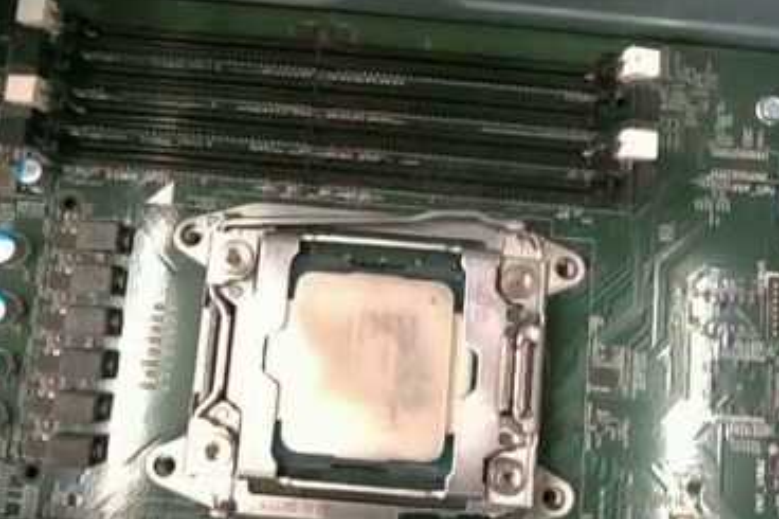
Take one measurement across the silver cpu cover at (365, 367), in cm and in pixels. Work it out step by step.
Physical span ≈ 8.2 cm
Edge pixels: (198, 360), (541, 376)
Apparent span = sqrt((541 - 198)^2 + (376 - 360)^2) = 343 px
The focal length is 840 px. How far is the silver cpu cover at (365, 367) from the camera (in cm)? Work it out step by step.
Depth = focal length * physical span / apparent span = 840 * 8.2 / 343 = 20.1 cm
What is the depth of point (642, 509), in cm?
20.3
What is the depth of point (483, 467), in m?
0.20
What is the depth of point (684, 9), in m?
0.21
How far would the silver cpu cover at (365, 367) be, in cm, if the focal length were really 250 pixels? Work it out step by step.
Depth = focal length * physical span / apparent span = 250 * 8.2 / 343 = 6.0 cm
